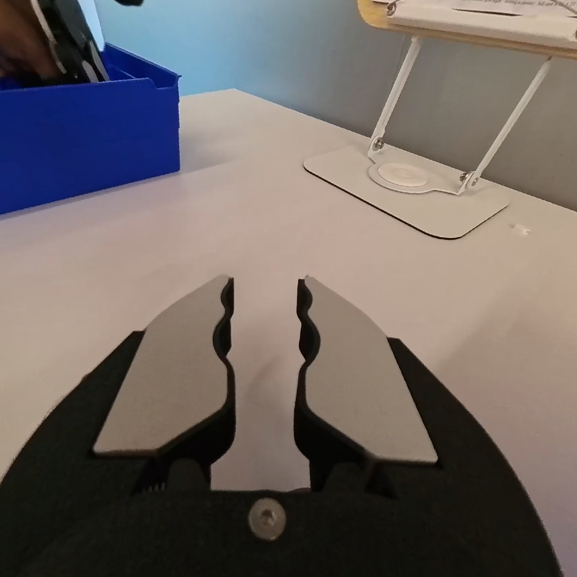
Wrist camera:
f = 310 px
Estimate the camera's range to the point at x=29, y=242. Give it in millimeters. 260
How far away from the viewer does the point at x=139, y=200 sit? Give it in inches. 12.9
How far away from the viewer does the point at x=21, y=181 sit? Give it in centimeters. 27.6
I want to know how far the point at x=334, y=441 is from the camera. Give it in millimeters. 66
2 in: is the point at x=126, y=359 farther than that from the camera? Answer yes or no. Yes.
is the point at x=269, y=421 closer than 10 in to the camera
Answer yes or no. Yes.
